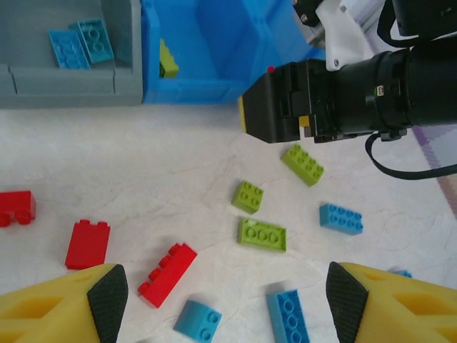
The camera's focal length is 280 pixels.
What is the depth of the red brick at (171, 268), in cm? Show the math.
Real span ≈ 6.3 cm
Edges: (146, 300), (189, 246)
Span in pixels = √((189 - 146)² + (300 - 246)²) = 69 px
Distance from the camera = focal length · real span / span in pixels = 280 · 6.3 / 69 = 25.6 cm
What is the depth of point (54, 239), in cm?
27.0
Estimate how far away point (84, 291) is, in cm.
6.9
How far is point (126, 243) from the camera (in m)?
0.294
